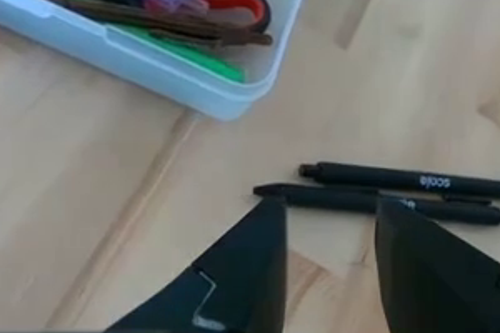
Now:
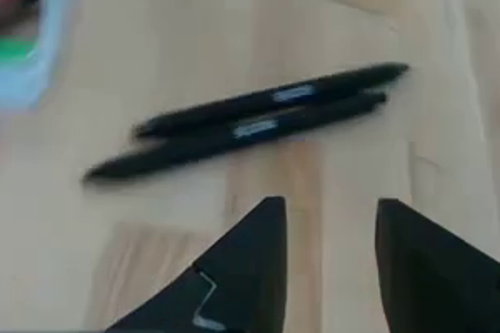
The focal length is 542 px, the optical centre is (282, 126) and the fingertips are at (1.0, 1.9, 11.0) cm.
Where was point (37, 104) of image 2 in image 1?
[237, 122]
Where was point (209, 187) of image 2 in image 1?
[348, 237]
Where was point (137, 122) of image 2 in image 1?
[305, 162]
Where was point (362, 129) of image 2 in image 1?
[484, 234]
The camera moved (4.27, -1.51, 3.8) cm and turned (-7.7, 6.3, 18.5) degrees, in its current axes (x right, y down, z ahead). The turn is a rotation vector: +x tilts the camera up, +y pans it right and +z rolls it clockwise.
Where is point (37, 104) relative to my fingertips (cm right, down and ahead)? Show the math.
Same point in image 1: (237, 122)
Lens distortion: small
Corrected for the turn = (237, 122) rotated by (7.7, -6.3, -18.5) degrees = (166, 74)
Parallax in x = 166 − 37 = 129 px
Pixels from centre = 166 − 282 = -116 px
Depth = (focal length × move right − pixels from centre × move ahead) ÷ parallax = (542 × 4.27 − (-116) × 3.8) ÷ 129 = (2314.34 − (-440.8)) ÷ 129 = 2755.14 ÷ 129 = 21.4 cm
Right of the camera = (x − centre x) × depth ÷ focal length = (37 − 282) × 21.4 ÷ 542 = -9.7 cm
Down from the camera = (y − centre y) × depth ÷ focal length = (104 − 126) × 21.4 ÷ 542 = -0.9 cm
From the fingertips = (right, down, depth) − fingertips = (-9.7, -0.9, 21.4) − (1.0, 1.9, 11.0) = (-10.7, -2.8, 10.4) cm
Would the fingertips close on that exact spot? no
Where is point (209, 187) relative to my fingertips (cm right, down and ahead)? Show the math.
Same point in image 1: (348, 237)
Lens distortion: small
Corrected for the turn = (348, 237) rotated by (7.7, -6.3, -18.5) degrees = (308, 147)
Parallax in x = 308 − 209 = 99 px
Pixels from centre = 308 − 282 = 26 px
Depth = (focal length × move right − pixels from centre × move ahead) ÷ parallax = (542 × 4.27 − 26 × 3.8) ÷ 99 = (2314.34 − 98.8) ÷ 99 = 2215.54 ÷ 99 = 22.4 cm
Right of the camera = (x − centre x) × depth ÷ focal length = (209 − 282) × 22.4 ÷ 542 = -3.0 cm
Down from the camera = (y − centre y) × depth ÷ focal length = (187 − 126) × 22.4 ÷ 542 = 2.5 cm
From the fingertips = (right, down, depth) − fingertips = (-3.0, 2.5, 22.4) − (1.0, 1.9, 11.0) = (-4.0, 0.6, 11.4) cm
Would the fingertips close on that exact spot? no
